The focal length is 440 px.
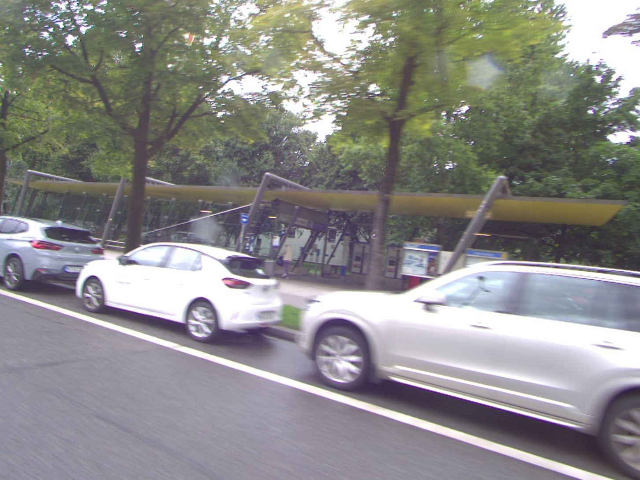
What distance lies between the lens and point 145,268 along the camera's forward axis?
286 inches

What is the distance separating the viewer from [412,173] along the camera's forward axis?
72.7 ft

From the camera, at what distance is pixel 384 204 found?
27.0 ft

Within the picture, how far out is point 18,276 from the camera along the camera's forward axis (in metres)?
8.79

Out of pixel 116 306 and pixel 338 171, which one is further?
pixel 338 171

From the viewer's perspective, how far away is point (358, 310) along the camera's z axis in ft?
16.9

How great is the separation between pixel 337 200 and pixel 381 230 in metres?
10.4

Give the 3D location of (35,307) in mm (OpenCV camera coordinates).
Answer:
(-4954, 1137, 7312)

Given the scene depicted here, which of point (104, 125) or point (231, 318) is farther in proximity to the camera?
point (104, 125)

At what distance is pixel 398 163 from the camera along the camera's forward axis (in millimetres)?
8180

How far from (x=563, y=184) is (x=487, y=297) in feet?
56.3

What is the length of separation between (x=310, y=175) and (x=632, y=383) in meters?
39.4

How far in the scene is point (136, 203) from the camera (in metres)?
11.5

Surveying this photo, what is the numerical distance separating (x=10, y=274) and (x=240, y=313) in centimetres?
573

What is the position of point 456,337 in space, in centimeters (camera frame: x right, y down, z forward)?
(142, 98, 461)

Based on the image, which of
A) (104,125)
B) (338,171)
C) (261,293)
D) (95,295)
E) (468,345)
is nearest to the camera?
(468,345)

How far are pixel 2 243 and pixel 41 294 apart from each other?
4.84ft

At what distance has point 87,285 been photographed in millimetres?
7759

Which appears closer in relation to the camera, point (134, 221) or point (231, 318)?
point (231, 318)

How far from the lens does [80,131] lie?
43.7ft

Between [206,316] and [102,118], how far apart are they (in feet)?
24.2

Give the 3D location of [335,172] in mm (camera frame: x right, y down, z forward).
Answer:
(1223, -5326, 35970)

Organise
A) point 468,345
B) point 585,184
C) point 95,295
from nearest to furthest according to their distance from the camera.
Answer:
point 468,345, point 95,295, point 585,184
